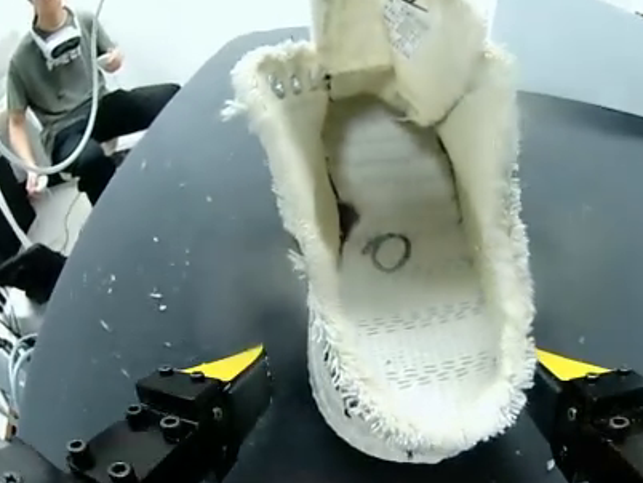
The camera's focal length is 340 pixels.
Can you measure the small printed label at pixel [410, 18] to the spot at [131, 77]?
179.5 cm or so.
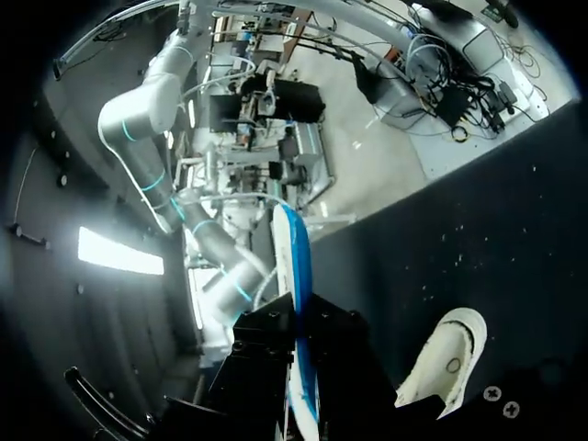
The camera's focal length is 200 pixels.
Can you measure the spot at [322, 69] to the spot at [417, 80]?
172.6 cm or so.
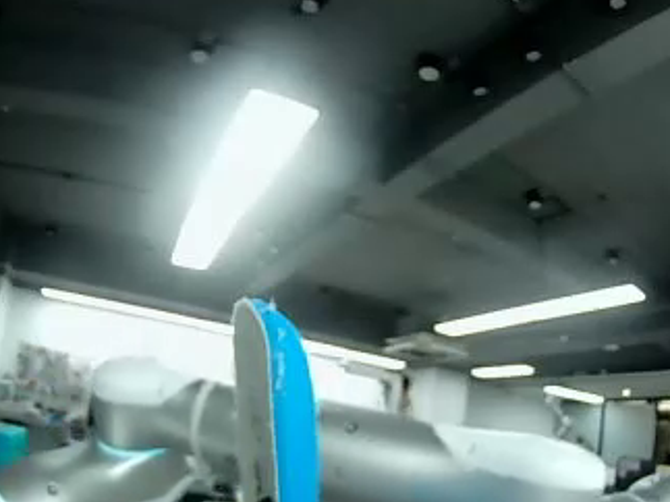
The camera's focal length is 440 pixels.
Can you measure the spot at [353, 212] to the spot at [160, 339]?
303.7 cm or so.
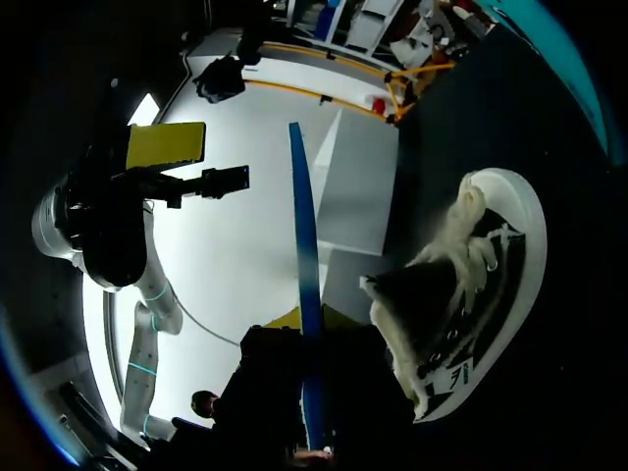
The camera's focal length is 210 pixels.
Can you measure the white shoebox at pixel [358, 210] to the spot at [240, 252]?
126.9 cm or so.
